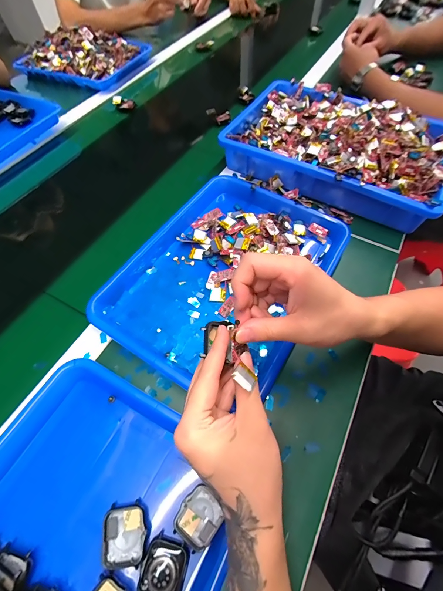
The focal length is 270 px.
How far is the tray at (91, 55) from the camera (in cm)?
73.1
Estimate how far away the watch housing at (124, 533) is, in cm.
25.5
